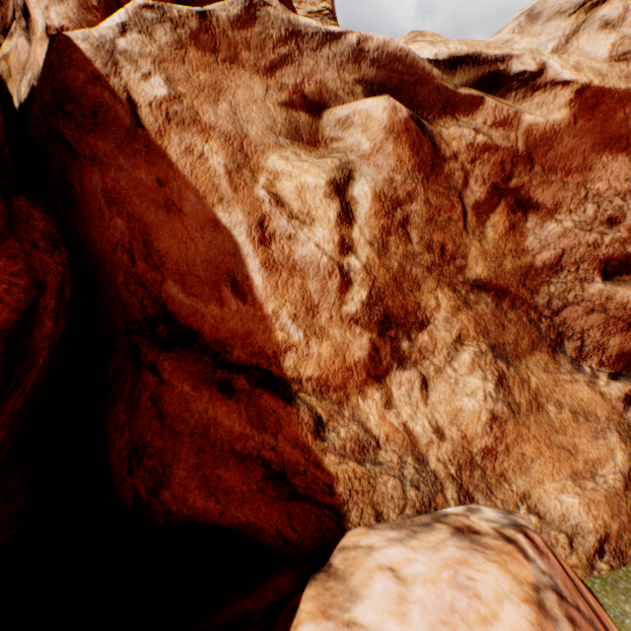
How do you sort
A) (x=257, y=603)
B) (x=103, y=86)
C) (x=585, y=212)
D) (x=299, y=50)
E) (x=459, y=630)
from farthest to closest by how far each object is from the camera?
(x=585, y=212) > (x=299, y=50) > (x=103, y=86) > (x=257, y=603) > (x=459, y=630)

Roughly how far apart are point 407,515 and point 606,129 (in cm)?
758

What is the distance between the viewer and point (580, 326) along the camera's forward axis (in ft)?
21.6

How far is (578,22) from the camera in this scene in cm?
586

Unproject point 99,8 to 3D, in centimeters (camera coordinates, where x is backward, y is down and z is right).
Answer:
(-631, -614, -433)

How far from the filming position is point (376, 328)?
536cm

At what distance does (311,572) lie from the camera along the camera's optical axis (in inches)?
159

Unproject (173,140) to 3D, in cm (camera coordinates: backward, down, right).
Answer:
(-484, -269, -219)

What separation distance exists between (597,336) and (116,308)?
9.11 metres

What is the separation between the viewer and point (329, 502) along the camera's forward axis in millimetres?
4820

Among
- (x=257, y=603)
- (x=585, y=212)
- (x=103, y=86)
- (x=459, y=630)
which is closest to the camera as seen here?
(x=459, y=630)

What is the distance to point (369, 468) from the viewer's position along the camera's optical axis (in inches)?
202

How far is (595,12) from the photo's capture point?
567 centimetres

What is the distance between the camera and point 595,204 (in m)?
6.05

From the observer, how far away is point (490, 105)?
568 centimetres

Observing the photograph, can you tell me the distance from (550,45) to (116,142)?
7979 millimetres

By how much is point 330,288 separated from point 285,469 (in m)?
2.89

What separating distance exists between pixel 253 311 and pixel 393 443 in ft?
10.6

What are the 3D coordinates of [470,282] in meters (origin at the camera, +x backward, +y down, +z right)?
(-6.06, -0.63, 2.98)

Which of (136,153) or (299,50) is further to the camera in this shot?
(299,50)

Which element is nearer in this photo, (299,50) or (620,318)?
(299,50)

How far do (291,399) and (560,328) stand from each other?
232 inches
